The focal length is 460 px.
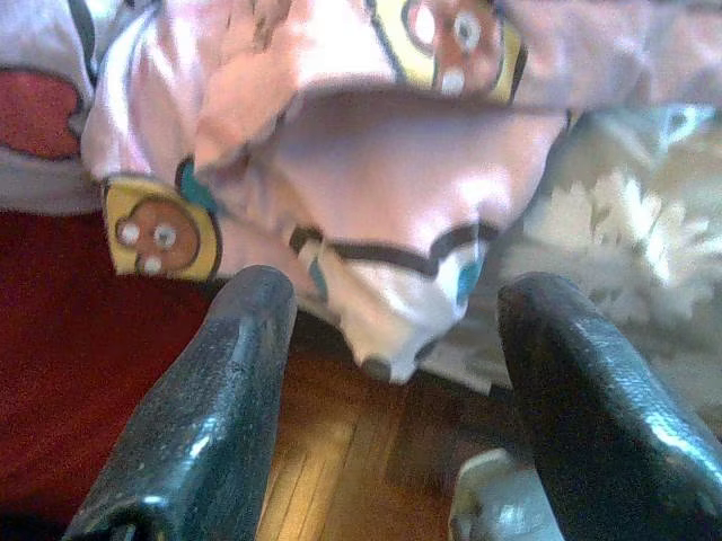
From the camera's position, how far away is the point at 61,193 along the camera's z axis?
0.32 metres

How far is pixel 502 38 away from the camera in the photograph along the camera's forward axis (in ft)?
0.59

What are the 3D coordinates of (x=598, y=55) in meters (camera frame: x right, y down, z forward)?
(0.104, -0.094, 0.195)

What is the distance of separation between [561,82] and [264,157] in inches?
5.53

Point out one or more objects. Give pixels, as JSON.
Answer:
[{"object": "wooden floor", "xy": [327, 450]}]

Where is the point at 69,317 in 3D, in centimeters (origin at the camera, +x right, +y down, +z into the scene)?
(-27.2, 4.3, 42.2)

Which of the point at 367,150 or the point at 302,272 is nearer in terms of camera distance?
the point at 367,150

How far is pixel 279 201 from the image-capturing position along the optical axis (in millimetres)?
240

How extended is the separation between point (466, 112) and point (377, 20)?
0.06 metres

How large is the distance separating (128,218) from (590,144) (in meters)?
0.27

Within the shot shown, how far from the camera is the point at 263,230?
275mm

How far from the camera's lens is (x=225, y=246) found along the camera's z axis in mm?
293

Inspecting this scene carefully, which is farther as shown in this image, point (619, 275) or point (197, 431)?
point (619, 275)

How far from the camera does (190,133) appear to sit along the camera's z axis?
256 millimetres

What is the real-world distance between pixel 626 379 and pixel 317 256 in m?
0.19

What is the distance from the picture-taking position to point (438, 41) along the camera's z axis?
6.71 inches

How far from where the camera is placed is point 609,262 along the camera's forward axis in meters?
0.23

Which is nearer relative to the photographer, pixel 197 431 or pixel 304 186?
pixel 197 431
